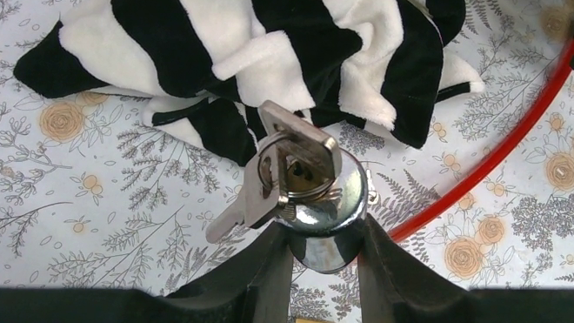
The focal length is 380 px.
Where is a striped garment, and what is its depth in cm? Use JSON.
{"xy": [214, 35], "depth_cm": 28.4}
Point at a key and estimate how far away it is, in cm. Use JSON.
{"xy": [260, 201], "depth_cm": 10.6}
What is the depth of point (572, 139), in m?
0.407
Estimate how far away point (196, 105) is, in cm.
33.0
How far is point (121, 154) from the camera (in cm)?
35.2
